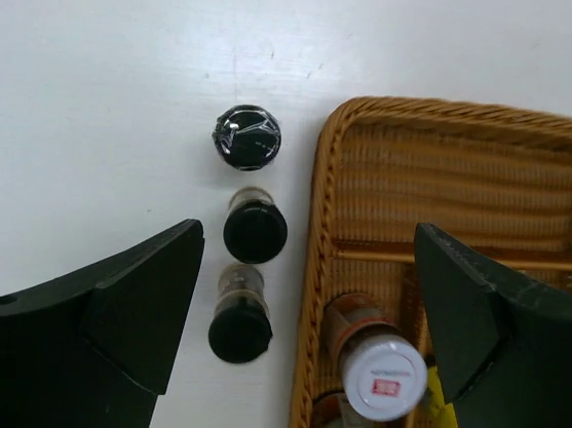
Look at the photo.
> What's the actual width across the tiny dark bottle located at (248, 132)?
Around 3.9 cm
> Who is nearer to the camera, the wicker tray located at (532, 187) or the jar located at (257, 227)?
The jar
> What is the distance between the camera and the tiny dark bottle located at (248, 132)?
Around 24.7 cm
